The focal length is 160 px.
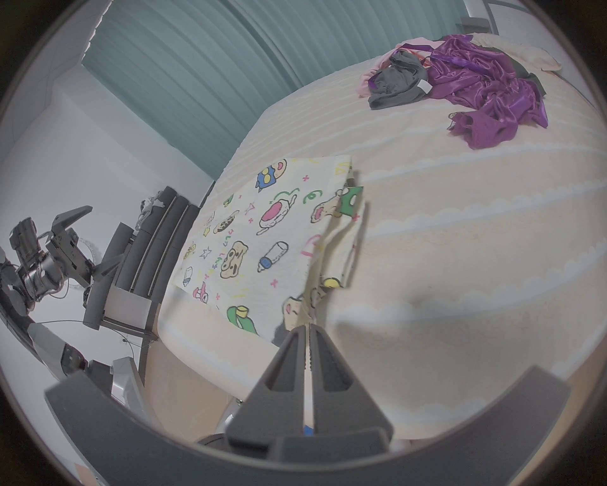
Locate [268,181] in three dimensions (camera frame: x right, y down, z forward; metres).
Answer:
(-0.046, -0.081, 0.207)

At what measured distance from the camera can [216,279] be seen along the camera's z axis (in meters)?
0.17

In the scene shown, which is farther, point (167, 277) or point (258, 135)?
point (167, 277)

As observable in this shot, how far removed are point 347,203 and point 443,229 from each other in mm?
87

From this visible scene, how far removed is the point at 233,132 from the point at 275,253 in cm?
194.0

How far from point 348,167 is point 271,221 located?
0.10 m

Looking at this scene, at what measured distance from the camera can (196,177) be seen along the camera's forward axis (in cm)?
180.3

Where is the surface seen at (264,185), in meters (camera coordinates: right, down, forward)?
(-0.052, -0.078, 0.212)

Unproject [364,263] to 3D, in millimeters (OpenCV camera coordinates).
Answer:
(53, 17, 136)

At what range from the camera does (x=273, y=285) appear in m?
0.12

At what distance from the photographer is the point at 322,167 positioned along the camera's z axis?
0.549 ft

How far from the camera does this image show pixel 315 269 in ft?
0.37

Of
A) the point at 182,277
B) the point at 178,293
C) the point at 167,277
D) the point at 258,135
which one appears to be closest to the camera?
the point at 182,277

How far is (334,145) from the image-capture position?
25.8cm

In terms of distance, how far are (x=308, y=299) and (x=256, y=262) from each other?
6.5 centimetres

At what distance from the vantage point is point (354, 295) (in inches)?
4.93

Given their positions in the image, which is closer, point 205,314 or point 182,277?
point 205,314

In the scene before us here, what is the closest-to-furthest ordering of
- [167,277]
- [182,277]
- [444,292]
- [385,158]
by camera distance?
[444,292] < [385,158] < [182,277] < [167,277]

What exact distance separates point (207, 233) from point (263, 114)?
1.12m

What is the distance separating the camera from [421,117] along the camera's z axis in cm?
18.5

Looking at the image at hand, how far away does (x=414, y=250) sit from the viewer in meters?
0.12

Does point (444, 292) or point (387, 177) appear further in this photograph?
point (387, 177)
